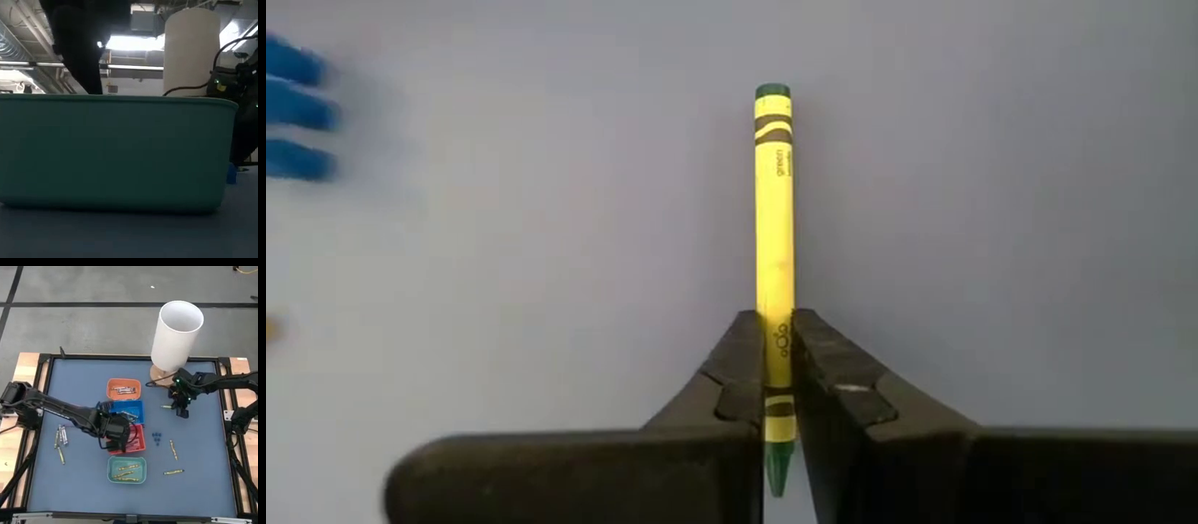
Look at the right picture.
Robot, how far are your fingertips from the green crayon at (773, 250)? (Unit: cm) A rough figure will do. Just the number.

2

